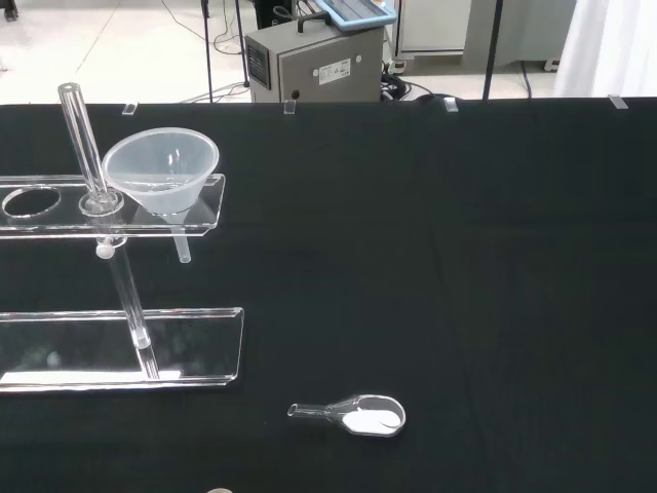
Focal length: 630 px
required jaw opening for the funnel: 7.7 centimetres
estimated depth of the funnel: 52.4 centimetres
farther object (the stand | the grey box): the grey box
